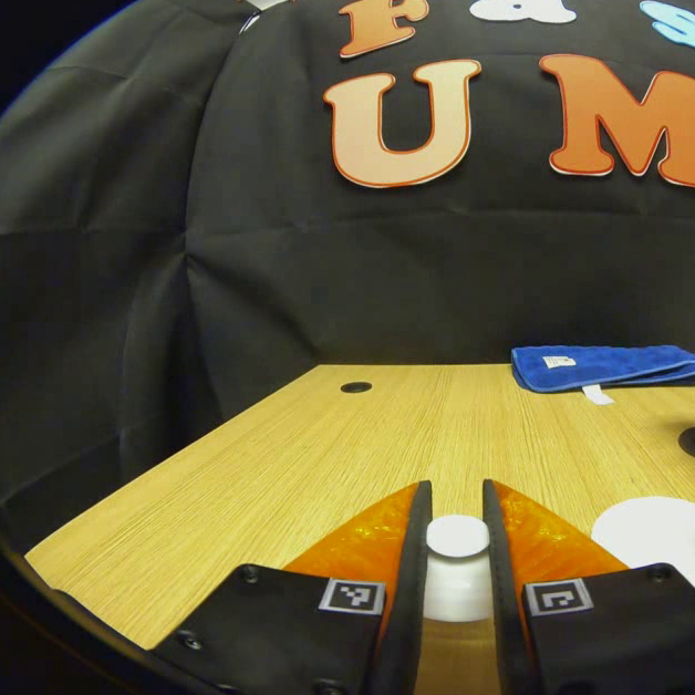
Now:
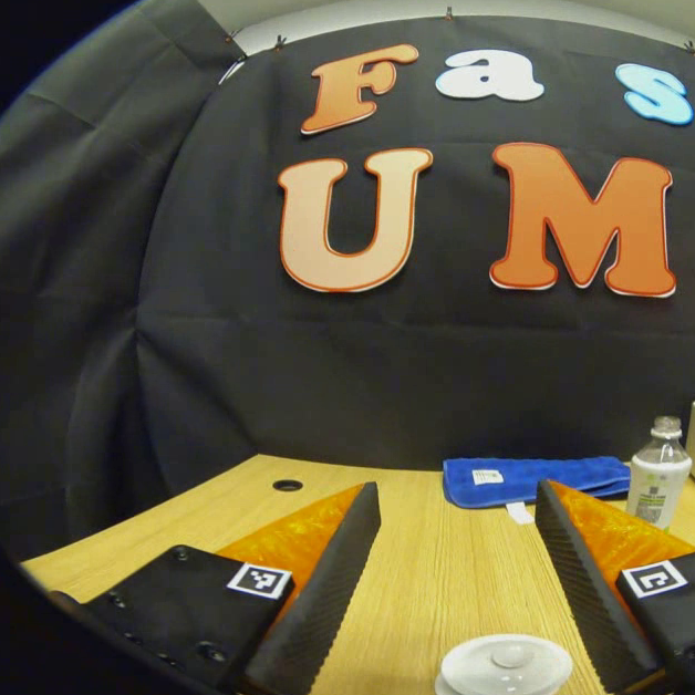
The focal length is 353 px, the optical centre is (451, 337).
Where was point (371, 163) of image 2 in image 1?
[419, 73]
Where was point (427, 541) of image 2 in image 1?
[513, 426]
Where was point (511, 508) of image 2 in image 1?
[588, 391]
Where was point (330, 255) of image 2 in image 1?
[387, 154]
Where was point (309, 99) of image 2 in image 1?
[341, 31]
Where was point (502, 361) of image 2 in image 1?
[567, 248]
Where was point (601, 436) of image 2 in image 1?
[663, 323]
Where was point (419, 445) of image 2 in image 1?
[486, 336]
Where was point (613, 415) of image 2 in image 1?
[675, 300]
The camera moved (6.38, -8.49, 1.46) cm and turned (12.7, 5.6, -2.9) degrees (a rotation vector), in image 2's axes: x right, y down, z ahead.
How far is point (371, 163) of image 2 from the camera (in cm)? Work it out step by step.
Same point in image 1: (419, 73)
Lens distortion: too large to triangulate
Estimated depth ≈ 61.1 cm
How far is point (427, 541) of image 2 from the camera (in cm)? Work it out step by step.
Same point in image 1: (513, 426)
Lens distortion: too large to triangulate
Estimated depth ≈ 40.4 cm
